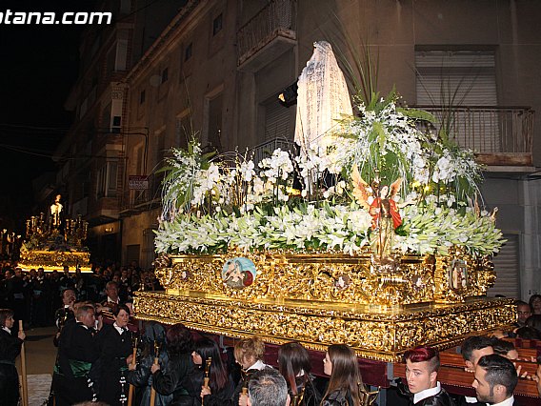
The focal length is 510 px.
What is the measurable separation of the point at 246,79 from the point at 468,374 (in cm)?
1294

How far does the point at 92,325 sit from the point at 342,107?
388 cm

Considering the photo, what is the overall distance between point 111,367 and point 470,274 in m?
3.82

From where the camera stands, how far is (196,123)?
1780 centimetres

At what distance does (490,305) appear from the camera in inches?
185

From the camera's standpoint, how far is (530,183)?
1064cm

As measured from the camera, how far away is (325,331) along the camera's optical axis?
377cm

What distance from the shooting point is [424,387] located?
2909 mm

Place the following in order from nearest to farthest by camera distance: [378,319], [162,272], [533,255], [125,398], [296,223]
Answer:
[378,319]
[296,223]
[125,398]
[162,272]
[533,255]

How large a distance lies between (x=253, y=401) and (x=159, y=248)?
4.00 m

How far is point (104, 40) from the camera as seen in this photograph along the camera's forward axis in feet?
93.0

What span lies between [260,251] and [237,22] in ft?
41.0

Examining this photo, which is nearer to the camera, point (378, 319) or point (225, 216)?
point (378, 319)

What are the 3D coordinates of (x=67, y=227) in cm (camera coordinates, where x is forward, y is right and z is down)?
(1870, -746, 89)

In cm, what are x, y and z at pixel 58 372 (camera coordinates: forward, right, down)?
(550, -229, 182)

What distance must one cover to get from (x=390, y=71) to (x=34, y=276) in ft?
38.0

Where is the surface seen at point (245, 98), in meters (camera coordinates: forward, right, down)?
(15.15, -0.75, -3.11)

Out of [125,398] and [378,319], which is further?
[125,398]

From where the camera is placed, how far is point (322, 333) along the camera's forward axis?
379 centimetres

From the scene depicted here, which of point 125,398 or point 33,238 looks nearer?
point 125,398

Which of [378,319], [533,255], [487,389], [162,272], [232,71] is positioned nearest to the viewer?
[487,389]

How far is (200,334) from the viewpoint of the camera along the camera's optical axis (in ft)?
16.5

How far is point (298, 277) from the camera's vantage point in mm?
4276
